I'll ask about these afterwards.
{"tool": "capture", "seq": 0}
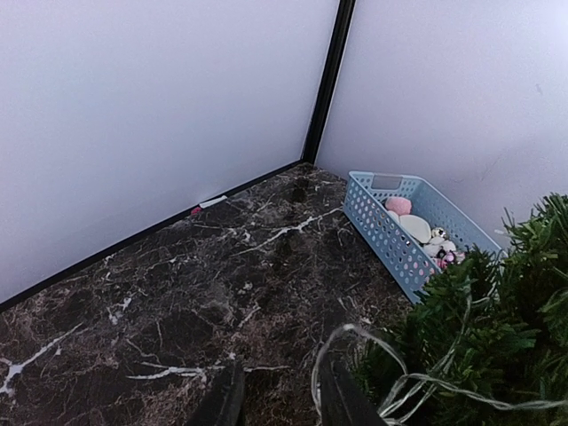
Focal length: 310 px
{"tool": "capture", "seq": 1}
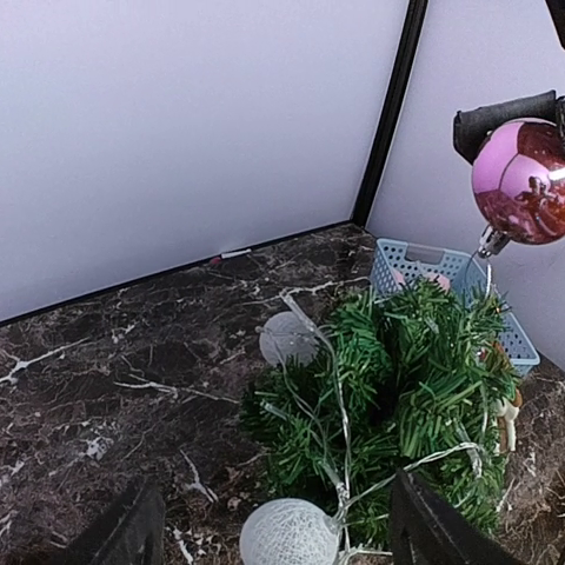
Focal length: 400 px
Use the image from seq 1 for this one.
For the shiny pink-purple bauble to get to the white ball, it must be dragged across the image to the left.
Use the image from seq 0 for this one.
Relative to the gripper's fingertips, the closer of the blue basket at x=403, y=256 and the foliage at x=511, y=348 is the foliage.
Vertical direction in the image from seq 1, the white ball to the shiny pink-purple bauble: up.
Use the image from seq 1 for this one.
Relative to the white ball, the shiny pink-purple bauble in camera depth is closer.
